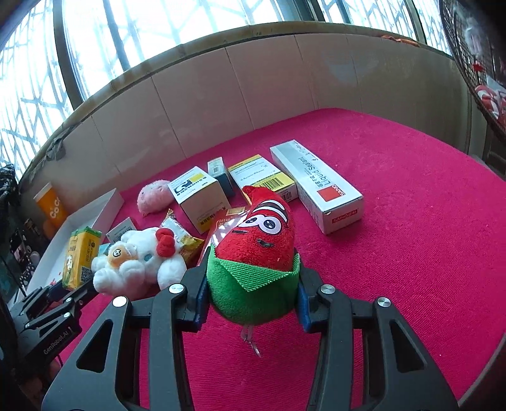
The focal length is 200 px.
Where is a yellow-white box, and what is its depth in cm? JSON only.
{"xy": [199, 193], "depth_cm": 20.5}
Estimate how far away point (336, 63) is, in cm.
42.3
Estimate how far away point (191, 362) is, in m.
0.11
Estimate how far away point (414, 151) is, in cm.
20.8
